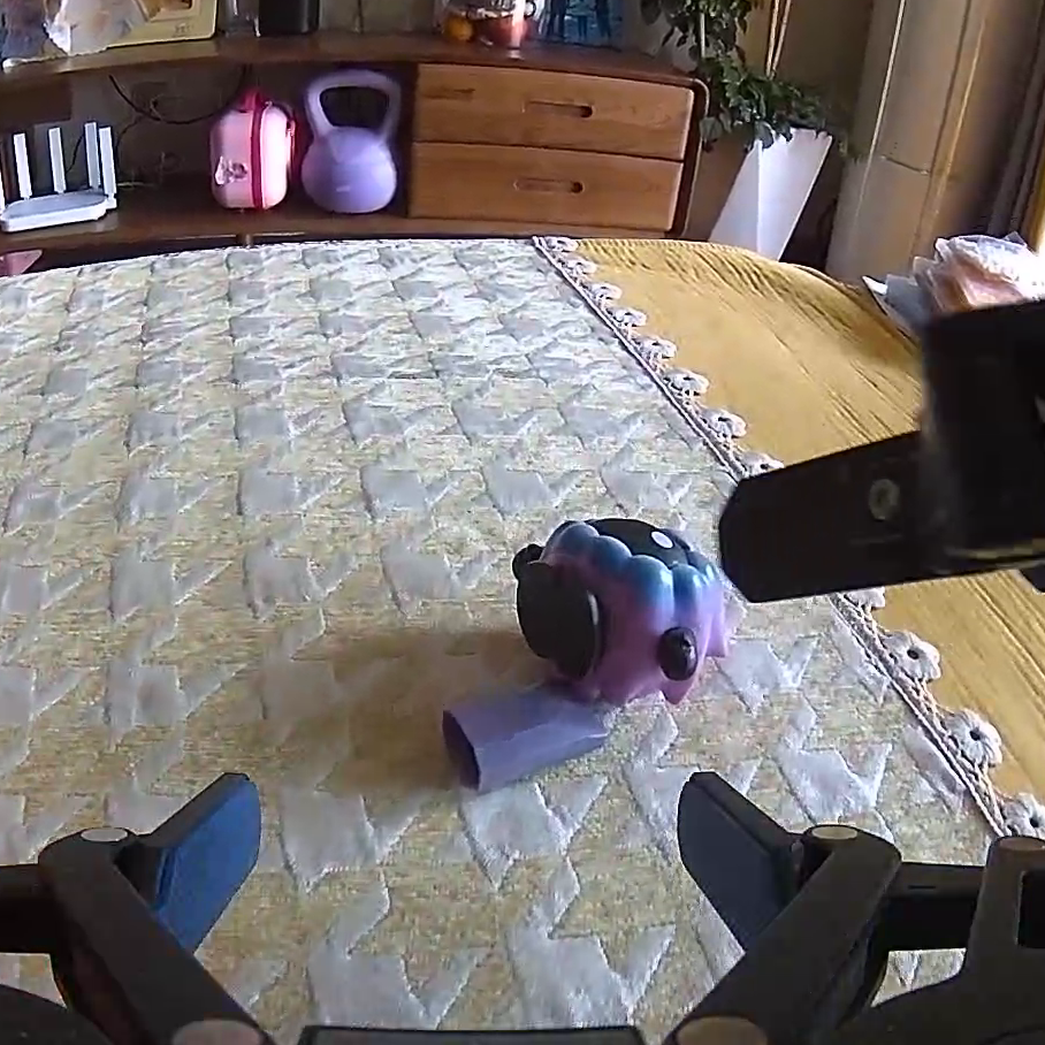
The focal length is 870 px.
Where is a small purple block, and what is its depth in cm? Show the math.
Position in the image: (502, 737)
Opposite edges: (450, 755), (590, 704)
Span in pixels = sqrt((590 - 450)^2 + (755 - 704)^2) = 149 px
Real span ≈ 3.7 cm
Depth = focal length * real span / span in pixels = 870 * 3.7 / 149 = 21.6 cm
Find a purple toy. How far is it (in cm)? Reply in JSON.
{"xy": [617, 601], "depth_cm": 20.0}
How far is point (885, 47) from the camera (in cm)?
130.3
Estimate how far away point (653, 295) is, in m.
0.45
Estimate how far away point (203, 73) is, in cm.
148.9
